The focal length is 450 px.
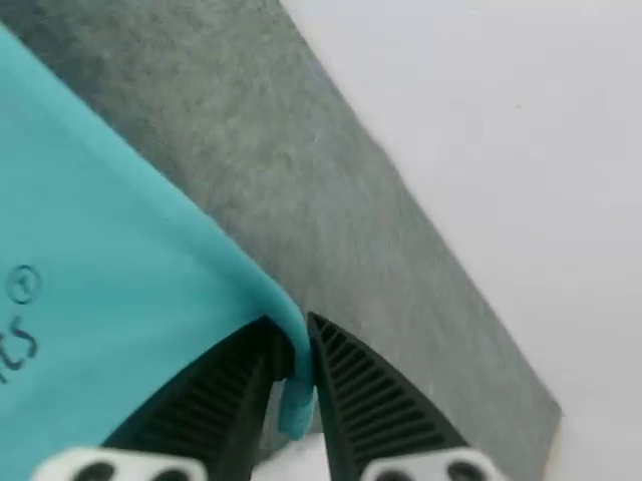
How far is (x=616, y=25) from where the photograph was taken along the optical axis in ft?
0.985

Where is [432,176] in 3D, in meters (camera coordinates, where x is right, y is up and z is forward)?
(0.101, 0.064, 0.448)

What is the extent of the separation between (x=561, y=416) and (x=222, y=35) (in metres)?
0.581

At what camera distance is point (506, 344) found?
0.524m

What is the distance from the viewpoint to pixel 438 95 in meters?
0.392

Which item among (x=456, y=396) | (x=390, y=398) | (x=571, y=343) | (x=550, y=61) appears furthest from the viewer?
(x=571, y=343)

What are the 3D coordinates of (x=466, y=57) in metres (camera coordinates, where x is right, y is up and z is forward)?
(0.108, 0.146, 0.361)

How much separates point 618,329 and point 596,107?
0.804 ft

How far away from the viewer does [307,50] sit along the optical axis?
401 millimetres

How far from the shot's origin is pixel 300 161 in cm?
37.6

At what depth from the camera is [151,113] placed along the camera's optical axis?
11.96 inches

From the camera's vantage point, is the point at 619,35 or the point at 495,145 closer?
the point at 619,35

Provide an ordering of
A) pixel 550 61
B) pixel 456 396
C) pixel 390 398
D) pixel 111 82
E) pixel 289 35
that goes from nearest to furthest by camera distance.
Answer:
pixel 390 398 → pixel 111 82 → pixel 550 61 → pixel 289 35 → pixel 456 396

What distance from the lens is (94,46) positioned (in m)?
0.287

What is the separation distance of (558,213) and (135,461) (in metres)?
0.418

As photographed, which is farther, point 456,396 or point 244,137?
point 456,396

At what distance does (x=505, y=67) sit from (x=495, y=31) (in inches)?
1.12

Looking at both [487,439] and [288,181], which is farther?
[487,439]

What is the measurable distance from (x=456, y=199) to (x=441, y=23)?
16.7cm

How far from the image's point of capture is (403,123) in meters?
0.426

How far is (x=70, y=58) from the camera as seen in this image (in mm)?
277

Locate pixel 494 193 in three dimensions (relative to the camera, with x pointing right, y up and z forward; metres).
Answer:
(0.154, 0.045, 0.428)

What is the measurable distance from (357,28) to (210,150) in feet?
0.565
